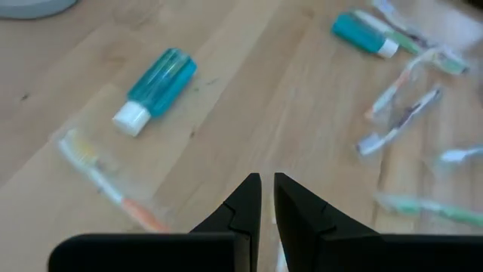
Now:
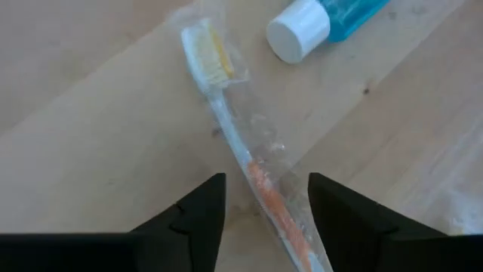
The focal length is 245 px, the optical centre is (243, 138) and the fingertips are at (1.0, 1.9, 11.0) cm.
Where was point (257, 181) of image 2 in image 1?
[134, 211]
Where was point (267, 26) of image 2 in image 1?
[112, 123]
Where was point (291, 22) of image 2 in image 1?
[123, 118]
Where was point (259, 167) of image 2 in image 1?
[132, 202]
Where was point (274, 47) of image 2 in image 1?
[121, 130]
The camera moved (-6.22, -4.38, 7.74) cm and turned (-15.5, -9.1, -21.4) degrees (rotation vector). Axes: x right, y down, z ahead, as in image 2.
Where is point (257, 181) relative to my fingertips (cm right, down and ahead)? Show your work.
Match in image 1: (134, 211)
Lens distortion: small
With the camera's turn undone = (134, 211) rotated by (15.5, 9.1, 21.4) degrees = (173, 108)
Disparity in x = 173 - 257 = -84 px
Pixels from centre = 173 - 243 = -70 px
Depth = (focal length * move right - pixels from centre * move ahead) / disparity = (245 * (-6.22) - (-70) * 7.74) / (-84) = (-1523.9 - (-541.8)) / (-84) = -982.1 / (-84) = 11.7 cm
Right of the camera = (x - centre x) * depth / focal length = (257 - 243) * 11.7 / 245 = 0.7 cm
Down from the camera = (y - centre y) * depth / focal length = (181 - 138) * 11.7 / 245 = 2.1 cm
From the fingertips = (right, down, depth) - fingertips = (0.7, 2.1, 11.7) - (1.0, 1.9, 11.0) = (-0.3, 0.2, 0.7) cm
Would closing now pinch that exact spot? maybe
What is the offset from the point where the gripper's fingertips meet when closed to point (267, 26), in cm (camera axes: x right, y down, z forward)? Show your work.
Match in image 1: (112, 123)
Lens distortion: small
With the camera's turn undone = (112, 123) rotated by (15.5, 9.1, 21.4) degrees = (176, 17)
Disparity in x = 176 - 267 = -91 px
Pixels from centre = 176 - 243 = -67 px
Depth = (focal length * move right - pixels from centre * move ahead) / disparity = (245 * (-6.22) - (-67) * 7.74) / (-91) = (-1523.9 - (-518.58)) / (-91) = -1005.32 / (-91) = 11.0 cm
Right of the camera = (x - centre x) * depth / focal length = (267 - 243) * 11.0 / 245 = 1.1 cm
Down from the camera = (y - centre y) * depth / focal length = (26 - 138) * 11.0 / 245 = -5.0 cm
From the fingertips = (right, down, depth) - fingertips = (1.1, -5.0, 11.0) - (1.0, 1.9, 11.0) = (0.1, -6.9, 0.0) cm
Would closing now pinch that exact spot? no
